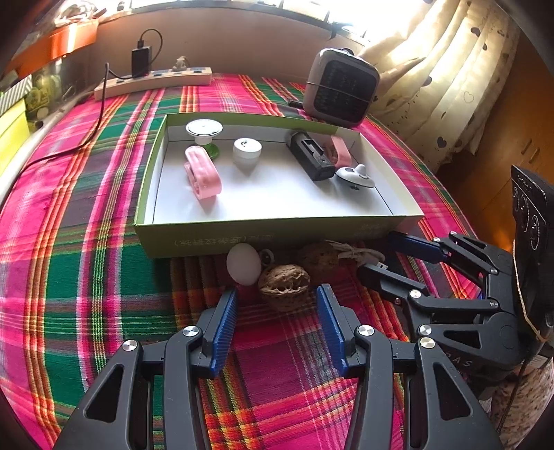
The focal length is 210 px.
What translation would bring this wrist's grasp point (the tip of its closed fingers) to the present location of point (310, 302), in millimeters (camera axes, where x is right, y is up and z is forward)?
(23, -10, 7)

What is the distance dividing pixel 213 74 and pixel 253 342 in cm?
54.1

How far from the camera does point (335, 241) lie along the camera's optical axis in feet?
0.533

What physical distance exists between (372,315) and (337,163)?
0.163 meters

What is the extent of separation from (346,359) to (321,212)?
0.452ft

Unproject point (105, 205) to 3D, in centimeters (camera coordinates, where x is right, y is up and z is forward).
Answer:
(-14.4, 2.5, 13.6)

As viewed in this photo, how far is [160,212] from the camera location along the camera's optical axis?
143 mm

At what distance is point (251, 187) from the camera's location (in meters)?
0.183

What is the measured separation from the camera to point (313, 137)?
240mm

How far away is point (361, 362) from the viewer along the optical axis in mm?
64

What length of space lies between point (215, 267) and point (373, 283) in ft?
0.363

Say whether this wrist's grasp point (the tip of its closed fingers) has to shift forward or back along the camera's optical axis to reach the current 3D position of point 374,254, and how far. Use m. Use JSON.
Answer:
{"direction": "forward", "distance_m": 0.032}

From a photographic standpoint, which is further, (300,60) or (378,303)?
(300,60)

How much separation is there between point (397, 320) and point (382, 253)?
65 millimetres

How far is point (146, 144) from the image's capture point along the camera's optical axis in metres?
0.188

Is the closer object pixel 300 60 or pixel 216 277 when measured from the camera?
pixel 216 277

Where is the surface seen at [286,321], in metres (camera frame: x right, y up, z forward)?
(0.006, -0.054, 0.126)

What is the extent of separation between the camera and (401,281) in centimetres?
12.1

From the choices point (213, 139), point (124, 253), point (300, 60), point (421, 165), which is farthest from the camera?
point (300, 60)

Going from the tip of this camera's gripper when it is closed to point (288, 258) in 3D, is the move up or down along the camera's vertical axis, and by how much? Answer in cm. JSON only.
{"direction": "up", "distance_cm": 1.9}

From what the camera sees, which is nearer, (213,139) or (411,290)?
(411,290)

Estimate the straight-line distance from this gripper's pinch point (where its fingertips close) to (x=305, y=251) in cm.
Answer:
3.1

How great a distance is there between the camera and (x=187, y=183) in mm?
167

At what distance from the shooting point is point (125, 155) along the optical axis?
0.568 feet

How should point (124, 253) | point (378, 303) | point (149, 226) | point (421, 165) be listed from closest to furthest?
point (149, 226) < point (124, 253) < point (378, 303) < point (421, 165)

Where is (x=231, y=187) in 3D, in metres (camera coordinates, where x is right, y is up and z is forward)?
(-0.039, 0.041, 0.177)

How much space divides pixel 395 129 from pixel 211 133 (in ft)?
2.521
